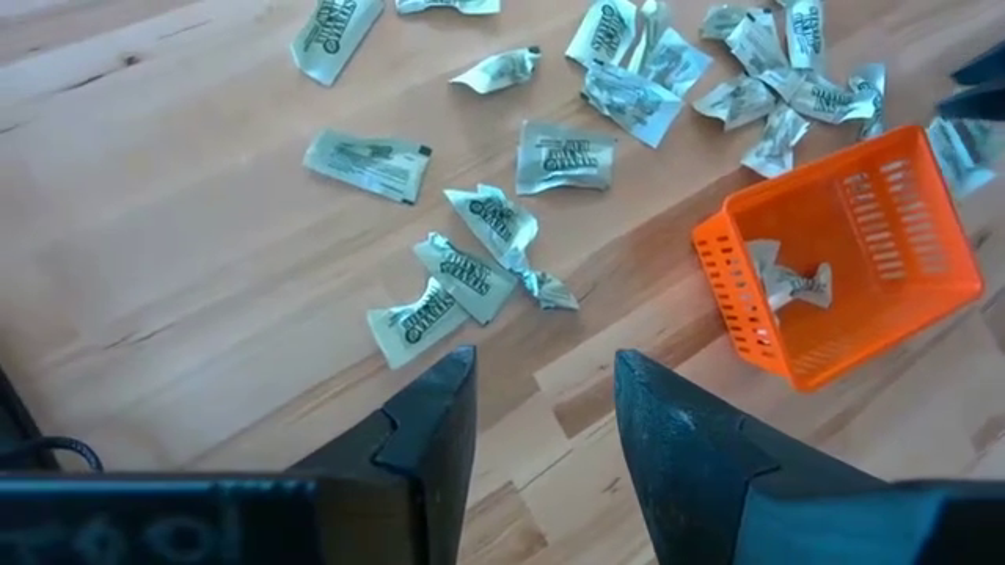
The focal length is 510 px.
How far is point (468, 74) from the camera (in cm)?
29.2
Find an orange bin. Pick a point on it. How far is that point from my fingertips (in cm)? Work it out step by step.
Where the fingertips would meet: at (553, 375), depth ≈ 11.0 cm
Orange bin: at (856, 212), depth ≈ 35.1 cm
Ahead = object depth − fingertip depth = 35.1 − 11.0 = 24.1 cm
Right of the fingertips ≈ 23.4 cm
Down from the fingertips ≈ -7.1 cm
Straight-line distance = √(ahead² + right² + down²) = √(24.1² + 23.4² + (-7.1)²) = 34.3 cm
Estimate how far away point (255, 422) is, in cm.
25.9
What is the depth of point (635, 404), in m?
0.099
